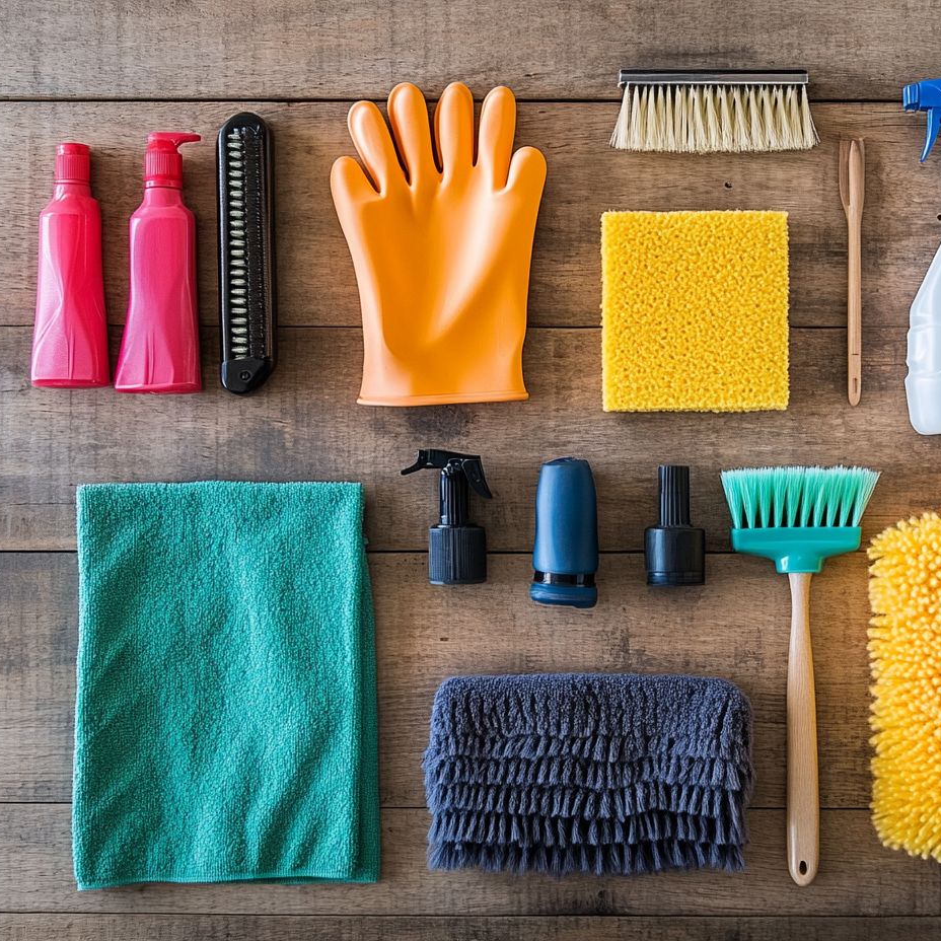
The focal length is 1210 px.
The teal microfiber cloth at <223, 684> is roughly 211 mm across.
The orange rubber glove is approximately 132 mm in width.
Along its longest axis, the teal scrub brush at <799, 554> measures 295 mm.
The photo places the teal microfiber cloth at <223, 684> at a depth of 880 mm.
The estimated length of the orange rubber glove is 223 mm.
The length of the gray ruffled cloth at <588, 774> is about 226 mm.
